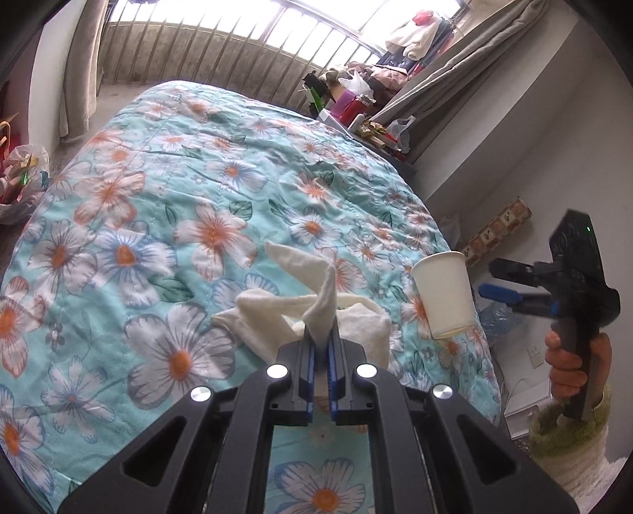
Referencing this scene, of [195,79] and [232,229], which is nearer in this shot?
[232,229]

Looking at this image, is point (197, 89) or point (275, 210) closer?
point (275, 210)

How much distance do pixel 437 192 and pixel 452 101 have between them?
0.678 meters

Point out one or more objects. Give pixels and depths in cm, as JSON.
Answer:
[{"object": "cluttered shelf", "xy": [367, 122], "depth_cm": 112.3}, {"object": "white tissue", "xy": [316, 312], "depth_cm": 10.5}]

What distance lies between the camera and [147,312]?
0.121 m

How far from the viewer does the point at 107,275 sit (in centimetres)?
11.5

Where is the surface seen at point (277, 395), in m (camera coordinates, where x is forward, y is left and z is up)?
(0.068, 0.012, -0.041)

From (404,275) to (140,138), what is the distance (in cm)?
36.7

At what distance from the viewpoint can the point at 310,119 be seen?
1.455 ft

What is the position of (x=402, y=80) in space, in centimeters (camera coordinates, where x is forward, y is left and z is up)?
(128.4, -61.4, 132.4)

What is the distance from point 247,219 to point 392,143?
4.223ft

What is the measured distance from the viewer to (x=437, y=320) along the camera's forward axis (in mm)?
255

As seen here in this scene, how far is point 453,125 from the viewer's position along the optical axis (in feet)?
4.000

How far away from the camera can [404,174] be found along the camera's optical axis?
1323 millimetres

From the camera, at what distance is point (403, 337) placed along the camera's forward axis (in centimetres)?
22.9

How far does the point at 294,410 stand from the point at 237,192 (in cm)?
21.3

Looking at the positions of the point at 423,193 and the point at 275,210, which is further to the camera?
the point at 423,193

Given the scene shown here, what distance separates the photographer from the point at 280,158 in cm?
30.1
